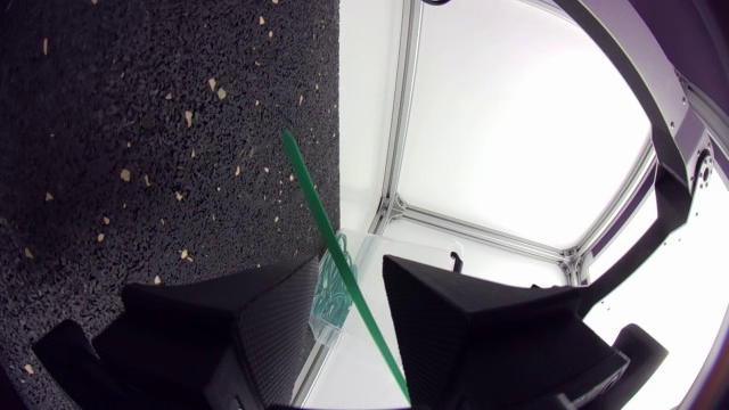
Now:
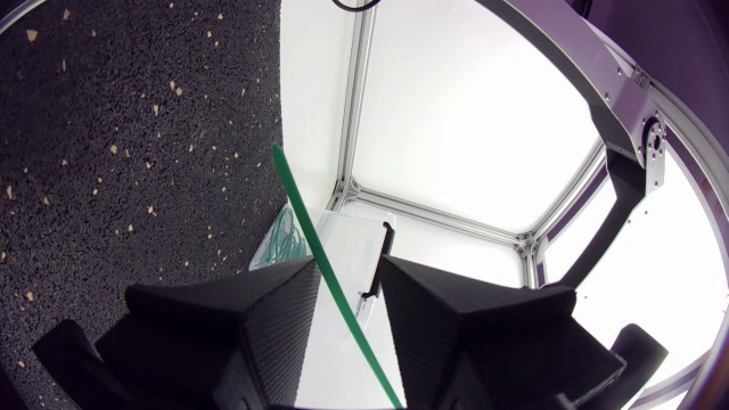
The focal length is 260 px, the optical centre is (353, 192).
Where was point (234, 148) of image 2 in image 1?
[289, 169]
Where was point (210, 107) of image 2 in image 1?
[262, 117]
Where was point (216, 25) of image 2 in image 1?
[271, 10]
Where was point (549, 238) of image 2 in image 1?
[593, 254]
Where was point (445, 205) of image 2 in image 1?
[493, 222]
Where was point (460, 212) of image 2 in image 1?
[507, 229]
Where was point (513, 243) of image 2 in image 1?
[557, 259]
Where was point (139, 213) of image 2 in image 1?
[168, 260]
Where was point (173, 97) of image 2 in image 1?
[214, 101]
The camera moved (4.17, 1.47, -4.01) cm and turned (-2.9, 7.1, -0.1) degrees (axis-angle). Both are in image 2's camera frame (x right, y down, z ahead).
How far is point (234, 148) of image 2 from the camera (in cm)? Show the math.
In image 1: (289, 169)
Lens distortion: too large to triangulate
Depth by eye ≈ 23.2 cm
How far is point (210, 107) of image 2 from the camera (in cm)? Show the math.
In image 1: (262, 117)
Lens distortion: too large to triangulate
Depth by eye ≈ 17.9 cm
